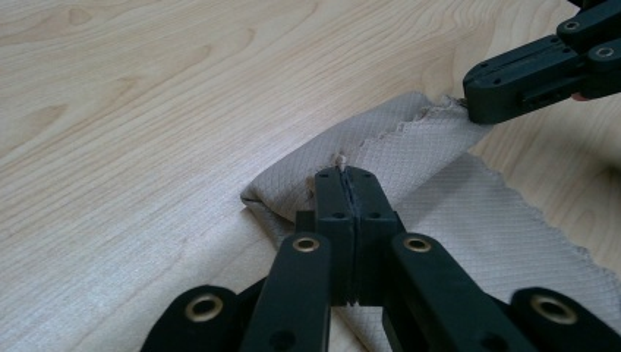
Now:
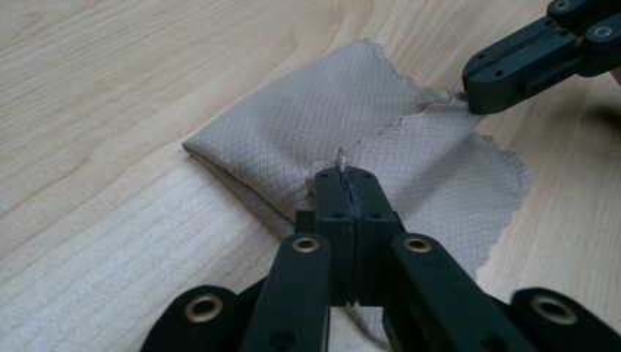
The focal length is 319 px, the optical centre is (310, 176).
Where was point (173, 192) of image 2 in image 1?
hidden
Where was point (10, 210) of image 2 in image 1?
[106, 316]
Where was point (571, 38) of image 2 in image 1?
moved
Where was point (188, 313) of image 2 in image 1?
on the gripper
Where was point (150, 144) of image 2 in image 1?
[243, 240]
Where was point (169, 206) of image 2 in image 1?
hidden
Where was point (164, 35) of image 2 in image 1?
[252, 108]
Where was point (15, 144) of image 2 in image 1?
[110, 234]
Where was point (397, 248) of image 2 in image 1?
on the gripper
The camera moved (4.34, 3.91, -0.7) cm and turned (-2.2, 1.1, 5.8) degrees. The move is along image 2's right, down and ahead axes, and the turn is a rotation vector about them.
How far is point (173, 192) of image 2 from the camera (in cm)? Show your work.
Match in image 1: hidden, so can't triangulate
Depth ≈ 13.2 cm
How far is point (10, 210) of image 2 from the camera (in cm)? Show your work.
Match in image 1: (106, 316)
Lens distortion: small
Corrected for the turn = (106, 316) rotated by (2.2, -1.1, -5.8) degrees = (115, 323)
Shift in y = 323 − 210 = 113 px
Pixels from centre = 323 − 176 = 147 px
Depth = (focal length × move down − pixels from centre × move ahead) ÷ shift = (319 × 3.91 − 147 × (-0.7)) ÷ 113 = (1247.29 − (-102.9)) ÷ 113 = 1350.19 ÷ 113 = 11.9 cm
